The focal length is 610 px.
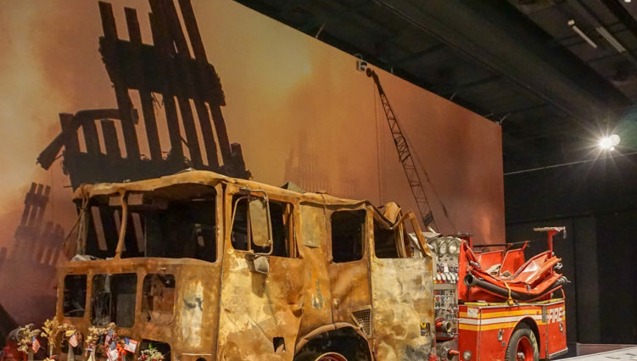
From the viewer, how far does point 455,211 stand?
418 inches

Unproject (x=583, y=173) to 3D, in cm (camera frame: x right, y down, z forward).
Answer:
(634, -17, 1479)

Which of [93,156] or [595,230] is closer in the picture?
[93,156]

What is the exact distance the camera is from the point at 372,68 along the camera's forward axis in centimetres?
912

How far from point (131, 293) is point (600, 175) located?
12.7m

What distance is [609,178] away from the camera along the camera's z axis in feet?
47.2

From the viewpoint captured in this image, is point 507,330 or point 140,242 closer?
point 140,242

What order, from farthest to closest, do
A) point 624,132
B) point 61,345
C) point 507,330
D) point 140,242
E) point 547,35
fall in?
point 624,132 > point 547,35 > point 507,330 > point 140,242 > point 61,345

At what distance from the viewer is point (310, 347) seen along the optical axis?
5175 millimetres

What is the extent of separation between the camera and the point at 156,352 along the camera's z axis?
4078mm

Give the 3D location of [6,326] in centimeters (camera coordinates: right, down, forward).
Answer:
(-262, 123, 508)

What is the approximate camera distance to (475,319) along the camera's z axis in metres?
7.20

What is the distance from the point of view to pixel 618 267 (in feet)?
47.5

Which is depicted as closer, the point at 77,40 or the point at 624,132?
the point at 77,40

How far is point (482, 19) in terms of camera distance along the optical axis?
28.6ft

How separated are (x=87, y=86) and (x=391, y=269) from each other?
3405 mm

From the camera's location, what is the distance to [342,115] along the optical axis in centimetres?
851

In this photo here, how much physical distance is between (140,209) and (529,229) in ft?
40.8

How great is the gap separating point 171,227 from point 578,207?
38.9 feet

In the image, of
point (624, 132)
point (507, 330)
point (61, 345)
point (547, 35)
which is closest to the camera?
point (61, 345)

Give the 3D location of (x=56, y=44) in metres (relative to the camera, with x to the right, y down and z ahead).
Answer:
(-2.43, -1.26, 5.71)

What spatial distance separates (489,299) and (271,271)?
156 inches

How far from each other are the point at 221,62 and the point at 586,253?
11200 millimetres
